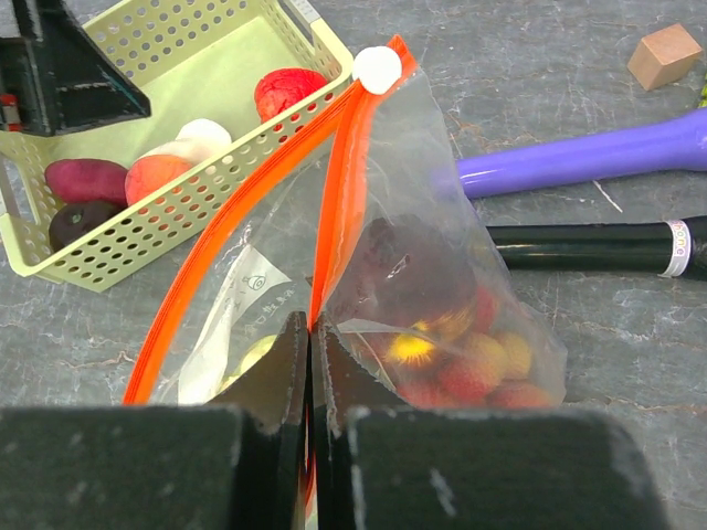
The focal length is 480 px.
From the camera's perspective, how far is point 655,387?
0.325m

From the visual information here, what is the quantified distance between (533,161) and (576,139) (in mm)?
35

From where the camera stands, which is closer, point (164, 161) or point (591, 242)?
point (591, 242)

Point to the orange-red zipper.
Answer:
(336, 188)

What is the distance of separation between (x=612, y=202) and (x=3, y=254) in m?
0.535

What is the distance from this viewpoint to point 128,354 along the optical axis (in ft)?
1.246

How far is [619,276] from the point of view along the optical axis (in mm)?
352

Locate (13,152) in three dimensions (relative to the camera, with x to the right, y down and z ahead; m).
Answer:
(-0.303, -0.100, 0.400)

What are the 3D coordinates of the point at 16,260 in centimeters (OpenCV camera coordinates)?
(-24.7, -0.4, 32.8)

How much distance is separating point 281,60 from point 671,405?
0.424 m

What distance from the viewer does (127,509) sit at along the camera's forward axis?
1.13 inches

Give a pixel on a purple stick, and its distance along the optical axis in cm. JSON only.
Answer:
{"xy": [623, 144], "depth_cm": 35.1}

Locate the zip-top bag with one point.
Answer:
(424, 287)

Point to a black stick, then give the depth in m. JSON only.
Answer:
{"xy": [623, 245], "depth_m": 0.328}

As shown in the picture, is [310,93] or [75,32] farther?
[310,93]

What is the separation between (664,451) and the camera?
312 mm

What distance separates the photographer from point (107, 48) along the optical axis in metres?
0.428

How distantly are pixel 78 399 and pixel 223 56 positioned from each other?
1.150 feet

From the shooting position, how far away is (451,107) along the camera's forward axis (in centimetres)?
42.0

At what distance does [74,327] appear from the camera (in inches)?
15.56
